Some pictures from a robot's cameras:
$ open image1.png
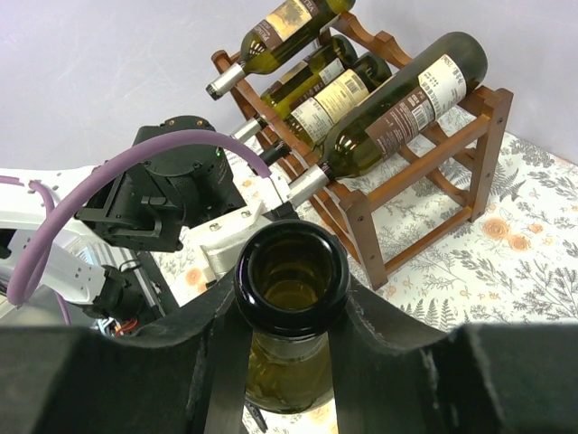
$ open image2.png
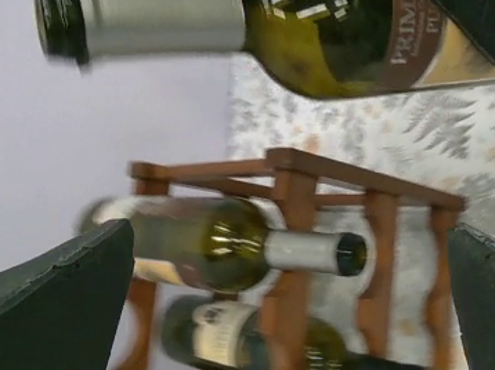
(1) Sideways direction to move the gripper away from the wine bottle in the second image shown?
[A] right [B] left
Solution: [B] left
